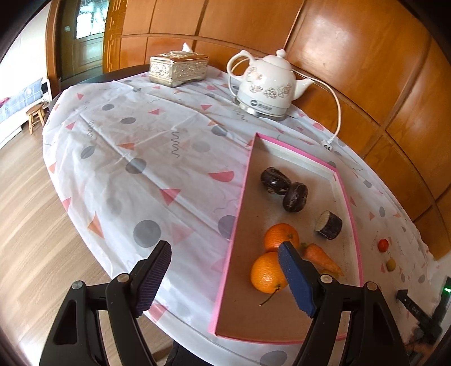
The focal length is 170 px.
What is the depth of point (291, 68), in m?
0.333
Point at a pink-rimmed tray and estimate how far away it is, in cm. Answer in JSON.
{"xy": [238, 318], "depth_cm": 13.4}
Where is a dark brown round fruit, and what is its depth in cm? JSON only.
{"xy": [274, 181], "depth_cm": 21.8}
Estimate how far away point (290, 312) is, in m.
0.145
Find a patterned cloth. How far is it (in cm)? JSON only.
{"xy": [146, 163], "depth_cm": 22.1}
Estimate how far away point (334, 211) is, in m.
0.258
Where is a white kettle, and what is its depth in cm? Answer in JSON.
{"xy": [270, 85], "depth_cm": 34.2}
